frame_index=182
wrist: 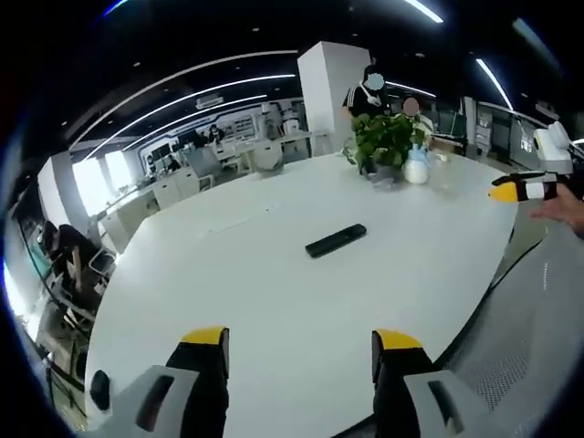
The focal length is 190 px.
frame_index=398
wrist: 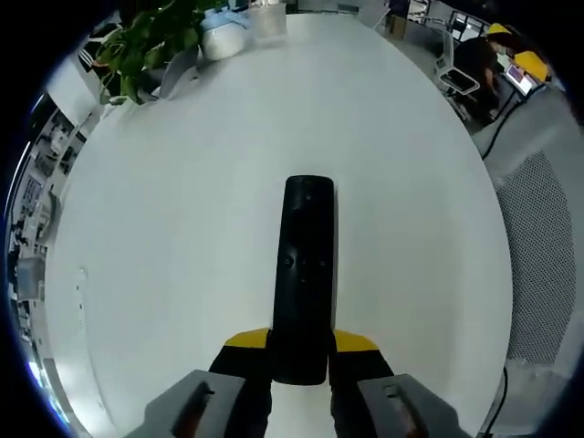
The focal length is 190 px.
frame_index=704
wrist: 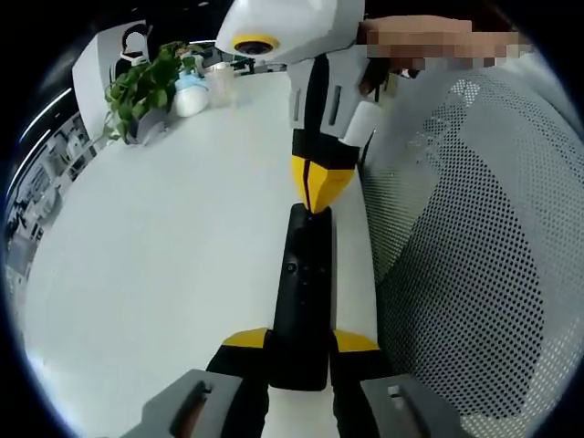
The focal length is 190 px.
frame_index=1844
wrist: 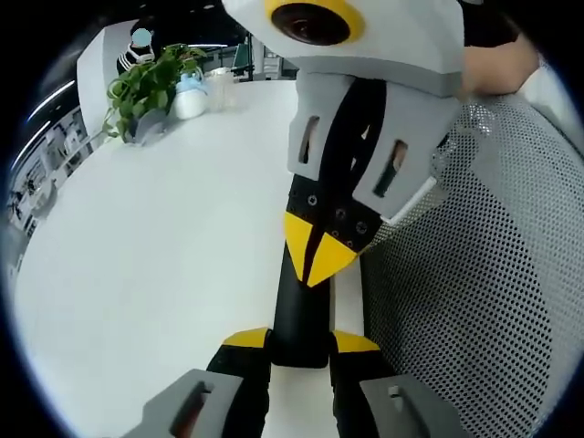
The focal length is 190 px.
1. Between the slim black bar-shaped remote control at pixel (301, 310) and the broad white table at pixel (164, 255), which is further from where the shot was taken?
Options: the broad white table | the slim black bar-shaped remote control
the broad white table
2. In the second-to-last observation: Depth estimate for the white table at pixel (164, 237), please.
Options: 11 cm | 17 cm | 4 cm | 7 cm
17 cm
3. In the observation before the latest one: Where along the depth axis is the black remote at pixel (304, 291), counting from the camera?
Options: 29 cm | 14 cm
14 cm
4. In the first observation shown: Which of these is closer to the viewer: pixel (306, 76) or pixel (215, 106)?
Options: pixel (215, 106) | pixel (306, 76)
pixel (306, 76)
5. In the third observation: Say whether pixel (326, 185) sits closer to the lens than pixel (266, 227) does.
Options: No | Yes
Yes
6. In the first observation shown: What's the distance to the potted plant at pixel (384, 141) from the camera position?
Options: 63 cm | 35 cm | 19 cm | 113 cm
63 cm
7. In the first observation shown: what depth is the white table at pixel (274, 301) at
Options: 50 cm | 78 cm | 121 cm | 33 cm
33 cm
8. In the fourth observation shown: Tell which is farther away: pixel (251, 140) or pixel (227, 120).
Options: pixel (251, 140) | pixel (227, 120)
pixel (227, 120)
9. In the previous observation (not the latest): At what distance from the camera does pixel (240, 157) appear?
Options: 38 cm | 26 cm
26 cm
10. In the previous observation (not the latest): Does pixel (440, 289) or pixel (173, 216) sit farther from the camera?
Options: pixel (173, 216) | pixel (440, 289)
pixel (173, 216)
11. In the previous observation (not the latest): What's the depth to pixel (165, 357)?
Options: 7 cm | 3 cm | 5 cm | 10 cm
10 cm
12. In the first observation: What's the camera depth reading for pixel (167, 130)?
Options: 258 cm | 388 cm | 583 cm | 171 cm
388 cm
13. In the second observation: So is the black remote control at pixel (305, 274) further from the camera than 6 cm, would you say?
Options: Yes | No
Yes
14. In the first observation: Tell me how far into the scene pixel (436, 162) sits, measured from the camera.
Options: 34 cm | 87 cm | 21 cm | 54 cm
54 cm
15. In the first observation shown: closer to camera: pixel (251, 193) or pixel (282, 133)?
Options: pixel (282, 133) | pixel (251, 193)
pixel (251, 193)
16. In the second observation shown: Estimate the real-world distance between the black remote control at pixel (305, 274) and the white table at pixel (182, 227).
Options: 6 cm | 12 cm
12 cm
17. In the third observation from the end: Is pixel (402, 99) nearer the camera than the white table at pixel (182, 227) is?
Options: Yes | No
No
